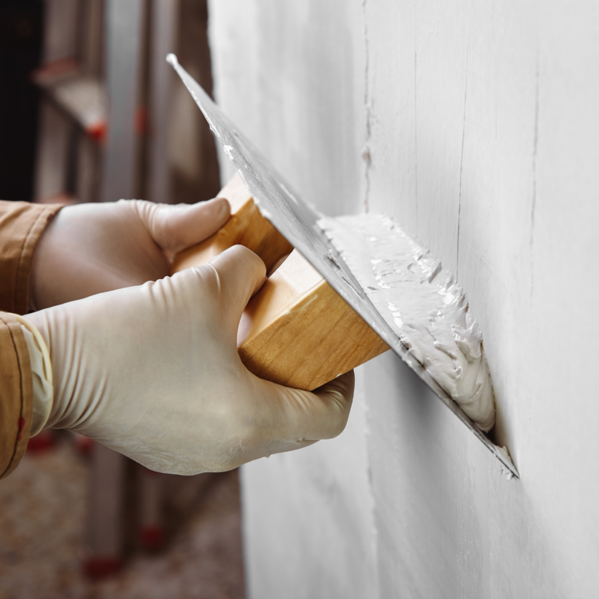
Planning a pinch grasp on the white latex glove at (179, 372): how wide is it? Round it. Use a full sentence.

The real width of the white latex glove at (179, 372) is roughly 10 centimeters.

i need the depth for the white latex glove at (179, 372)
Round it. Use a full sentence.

The picture puts the white latex glove at (179, 372) at a depth of 37 centimeters.

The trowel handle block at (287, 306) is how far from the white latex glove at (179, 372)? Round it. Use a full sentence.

The distance separating the white latex glove at (179, 372) and the trowel handle block at (287, 306) is roughly 6 centimeters.

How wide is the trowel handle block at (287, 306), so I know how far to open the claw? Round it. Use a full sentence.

The trowel handle block at (287, 306) is approximately 5 centimeters in width.

